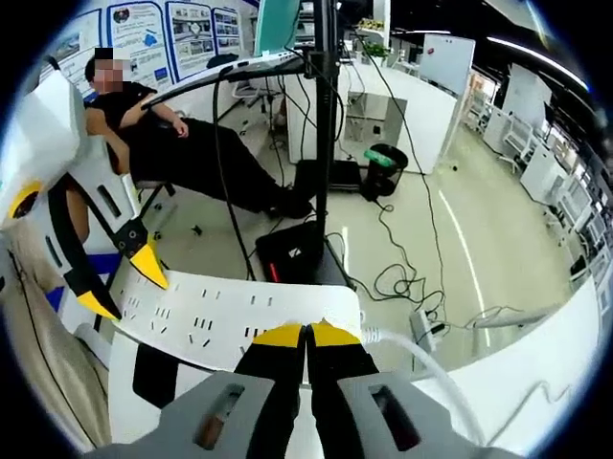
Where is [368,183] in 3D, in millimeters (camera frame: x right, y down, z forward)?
(419, -333, 1286)

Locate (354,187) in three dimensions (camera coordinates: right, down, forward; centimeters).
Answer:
(33.1, -30.3, 131.9)

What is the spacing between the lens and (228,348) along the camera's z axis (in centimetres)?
11.4

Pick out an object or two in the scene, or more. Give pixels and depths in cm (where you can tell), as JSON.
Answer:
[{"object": "seated person", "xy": [172, 143], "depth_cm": 75.9}, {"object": "black stand", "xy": [326, 124], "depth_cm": 44.8}, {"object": "white cable", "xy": [435, 368]}]

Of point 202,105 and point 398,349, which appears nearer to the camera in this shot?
point 398,349

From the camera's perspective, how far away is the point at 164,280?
133 millimetres

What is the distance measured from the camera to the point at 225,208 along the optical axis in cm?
131.0

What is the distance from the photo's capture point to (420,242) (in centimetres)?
108.2

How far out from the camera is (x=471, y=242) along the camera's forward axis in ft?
3.49

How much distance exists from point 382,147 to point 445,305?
1051mm

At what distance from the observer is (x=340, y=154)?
158.2 cm

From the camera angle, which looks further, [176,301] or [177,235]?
[177,235]

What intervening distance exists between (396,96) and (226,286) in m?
1.47

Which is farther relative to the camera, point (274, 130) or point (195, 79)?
point (274, 130)

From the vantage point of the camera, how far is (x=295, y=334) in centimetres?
9.2

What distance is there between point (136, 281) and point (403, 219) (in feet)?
4.37

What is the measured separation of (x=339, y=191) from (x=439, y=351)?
1.17 metres

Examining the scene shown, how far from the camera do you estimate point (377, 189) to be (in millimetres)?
1274
